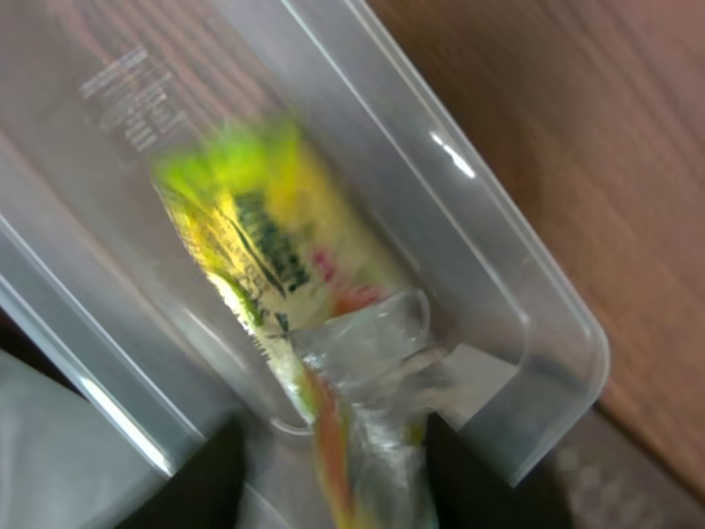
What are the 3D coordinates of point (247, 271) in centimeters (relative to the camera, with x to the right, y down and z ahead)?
(-4.7, 0.3, 21.3)

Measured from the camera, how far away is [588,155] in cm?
27.9

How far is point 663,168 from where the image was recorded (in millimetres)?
290

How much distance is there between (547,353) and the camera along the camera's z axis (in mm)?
184

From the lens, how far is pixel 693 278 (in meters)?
0.295

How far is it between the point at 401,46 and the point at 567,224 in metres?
0.135

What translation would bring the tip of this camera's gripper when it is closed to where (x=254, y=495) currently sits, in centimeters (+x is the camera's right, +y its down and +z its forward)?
(-4.3, 8.1, 13.9)

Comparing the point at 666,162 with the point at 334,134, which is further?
the point at 666,162

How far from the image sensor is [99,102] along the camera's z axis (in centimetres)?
21.9

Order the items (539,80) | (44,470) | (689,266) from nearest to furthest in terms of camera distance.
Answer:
1. (44,470)
2. (539,80)
3. (689,266)

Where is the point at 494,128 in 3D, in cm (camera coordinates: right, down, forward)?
(7.8, -7.5, 26.6)

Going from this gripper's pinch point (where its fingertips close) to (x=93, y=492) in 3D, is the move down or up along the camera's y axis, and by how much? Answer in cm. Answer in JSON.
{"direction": "down", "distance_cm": 7.3}

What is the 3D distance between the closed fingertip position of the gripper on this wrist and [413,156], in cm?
12.0

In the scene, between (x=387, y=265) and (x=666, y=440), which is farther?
(x=666, y=440)

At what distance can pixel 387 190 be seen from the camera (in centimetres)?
22.6

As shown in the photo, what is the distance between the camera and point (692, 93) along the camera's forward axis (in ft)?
0.967

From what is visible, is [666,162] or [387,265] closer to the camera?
[387,265]

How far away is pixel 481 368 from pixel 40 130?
228 mm

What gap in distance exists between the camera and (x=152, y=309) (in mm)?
223

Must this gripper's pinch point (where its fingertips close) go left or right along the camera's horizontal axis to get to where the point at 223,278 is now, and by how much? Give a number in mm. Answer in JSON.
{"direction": "left", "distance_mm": 53}

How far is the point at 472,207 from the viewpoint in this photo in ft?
0.561

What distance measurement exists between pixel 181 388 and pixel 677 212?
0.981 ft

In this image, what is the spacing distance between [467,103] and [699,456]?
9.95 inches

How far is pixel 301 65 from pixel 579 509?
286mm

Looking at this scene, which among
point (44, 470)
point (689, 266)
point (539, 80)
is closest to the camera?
point (44, 470)

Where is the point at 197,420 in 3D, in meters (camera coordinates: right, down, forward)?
(-0.075, 0.076, 0.228)

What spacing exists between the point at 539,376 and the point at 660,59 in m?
0.227
